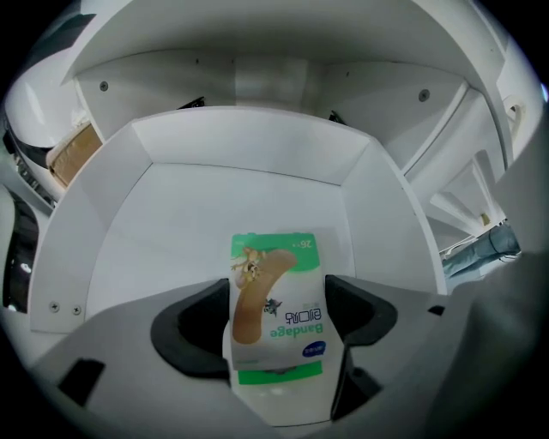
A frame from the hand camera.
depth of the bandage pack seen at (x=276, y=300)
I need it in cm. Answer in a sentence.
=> From the viewpoint of this photo, the bandage pack seen at (x=276, y=300) is 8.7 cm away.
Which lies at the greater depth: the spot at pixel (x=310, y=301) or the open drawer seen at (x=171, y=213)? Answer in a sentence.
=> As for the spot at pixel (x=310, y=301) and the open drawer seen at (x=171, y=213), the farther away is the open drawer seen at (x=171, y=213).
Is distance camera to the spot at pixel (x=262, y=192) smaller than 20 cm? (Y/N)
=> Y
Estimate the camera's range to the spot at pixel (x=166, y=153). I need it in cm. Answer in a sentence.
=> The distance between the lens and the spot at pixel (x=166, y=153) is 15.2 cm.
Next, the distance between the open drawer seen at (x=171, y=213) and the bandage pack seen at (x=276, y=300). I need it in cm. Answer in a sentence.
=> The straight-line distance between the open drawer seen at (x=171, y=213) and the bandage pack seen at (x=276, y=300) is 14.9 cm.
